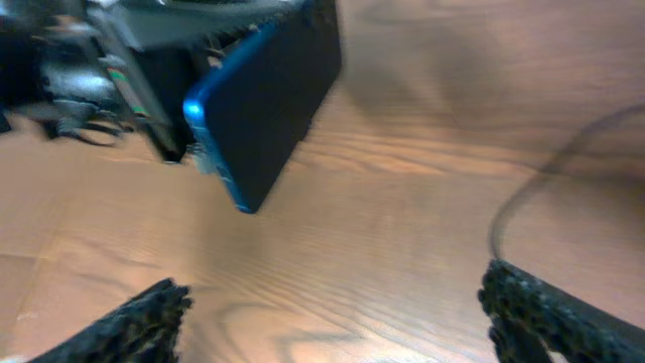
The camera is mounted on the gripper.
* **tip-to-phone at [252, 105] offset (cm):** 3.3 left, 3.8 up, 8.6 forward
